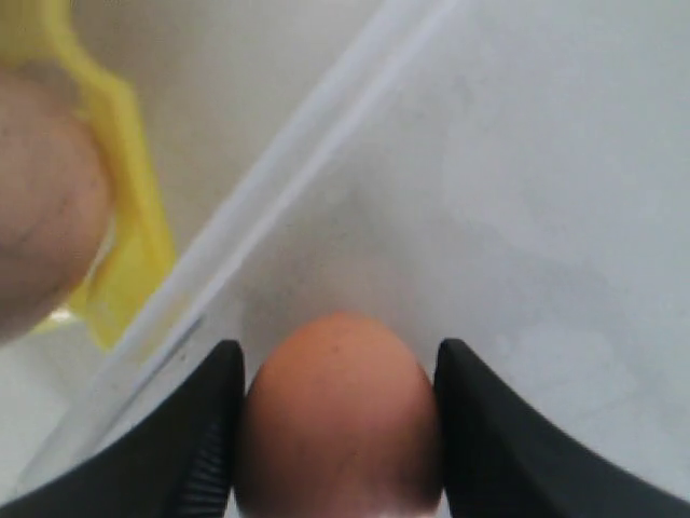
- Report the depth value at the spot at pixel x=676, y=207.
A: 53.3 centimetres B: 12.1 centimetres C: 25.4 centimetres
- B
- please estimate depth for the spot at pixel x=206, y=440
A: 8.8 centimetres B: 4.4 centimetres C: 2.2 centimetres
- A
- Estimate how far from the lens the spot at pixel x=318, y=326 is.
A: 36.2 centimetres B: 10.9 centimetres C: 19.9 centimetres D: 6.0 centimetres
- B
